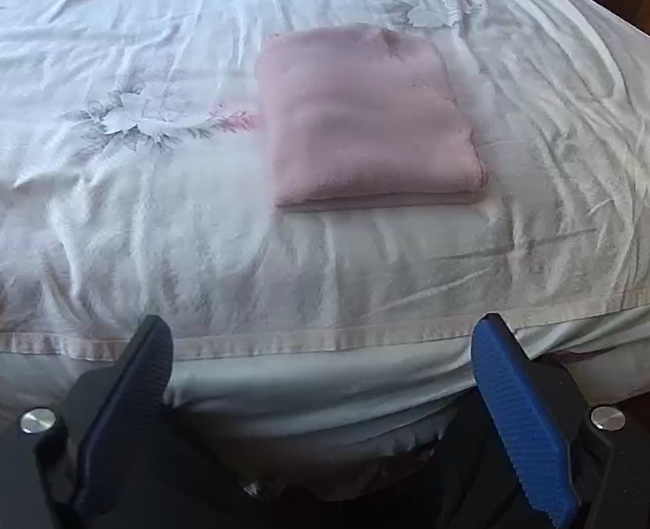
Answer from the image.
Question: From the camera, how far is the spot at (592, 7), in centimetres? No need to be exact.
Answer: 87 cm

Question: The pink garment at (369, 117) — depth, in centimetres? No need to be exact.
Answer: 49 cm

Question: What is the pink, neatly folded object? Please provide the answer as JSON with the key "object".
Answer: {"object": "folded cloth"}

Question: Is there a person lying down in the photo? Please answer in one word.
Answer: No

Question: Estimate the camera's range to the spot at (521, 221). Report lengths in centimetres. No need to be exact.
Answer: 52 cm

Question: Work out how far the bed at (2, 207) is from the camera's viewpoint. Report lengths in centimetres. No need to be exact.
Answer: 42 cm

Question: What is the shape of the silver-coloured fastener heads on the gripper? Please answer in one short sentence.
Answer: The silver-coloured fastener heads are round.

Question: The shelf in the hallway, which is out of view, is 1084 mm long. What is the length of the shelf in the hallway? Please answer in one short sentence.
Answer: The shelf in the hallway is 1084 mm long.

